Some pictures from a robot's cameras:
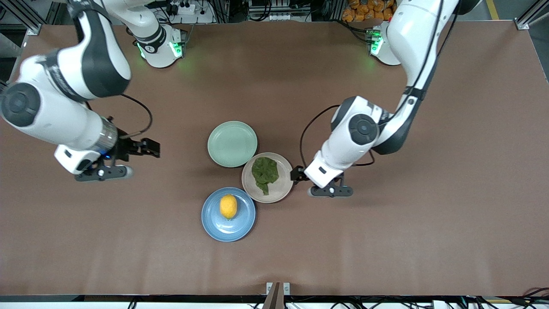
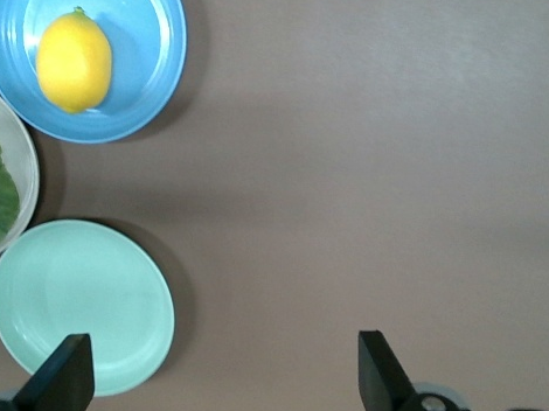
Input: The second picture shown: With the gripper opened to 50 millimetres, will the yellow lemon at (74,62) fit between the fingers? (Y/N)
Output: N
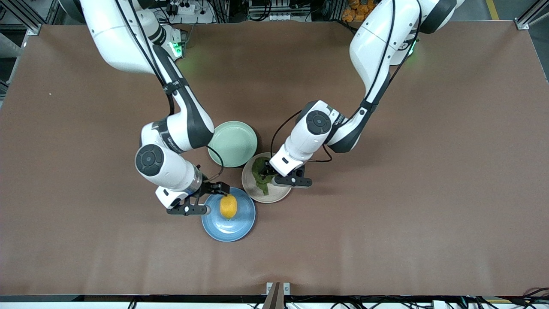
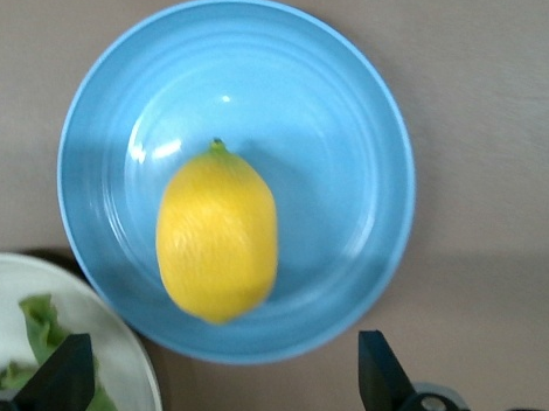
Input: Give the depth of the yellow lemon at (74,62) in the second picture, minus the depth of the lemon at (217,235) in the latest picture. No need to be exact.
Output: 172 millimetres
